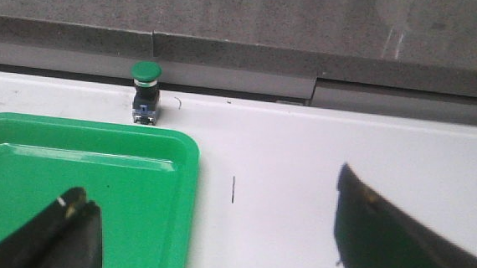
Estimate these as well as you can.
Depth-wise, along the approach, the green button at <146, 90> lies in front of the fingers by 0.379 meters.
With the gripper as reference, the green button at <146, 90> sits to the left.
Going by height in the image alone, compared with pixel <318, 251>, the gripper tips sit higher.
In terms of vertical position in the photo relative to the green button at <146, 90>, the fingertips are further down.
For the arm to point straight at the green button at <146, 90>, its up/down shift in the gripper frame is 0.094 meters down.
